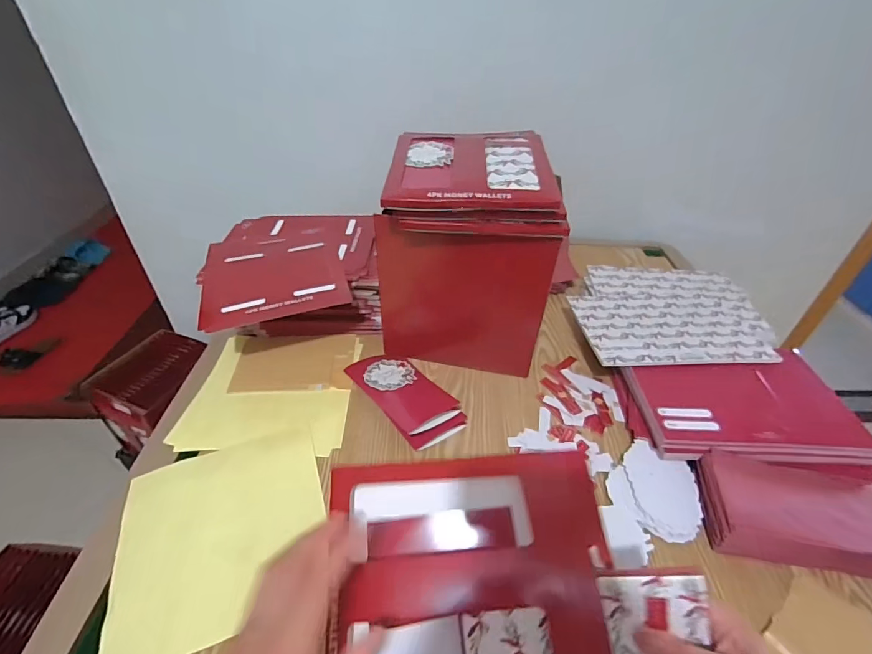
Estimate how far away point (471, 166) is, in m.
0.51
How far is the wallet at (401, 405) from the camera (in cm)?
59.1
